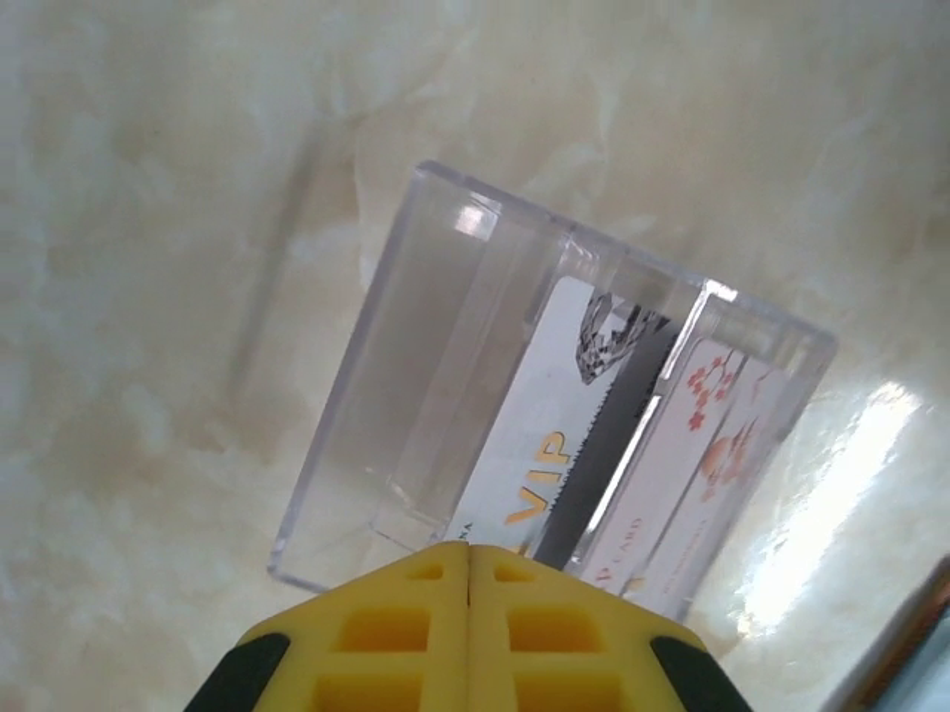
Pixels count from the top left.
In the image, does the gripper appear to the left of the pale whitish credit card at <579, 347>? Yes.
Is the straight-line separation between the pale VIP card at <644, 503> and the gripper's fingertips at most 50 millimeters? No.
Image-space vertical direction of the pale VIP card at <644, 503> relative to the pale whitish credit card at <579, 347>: up or down? Down.
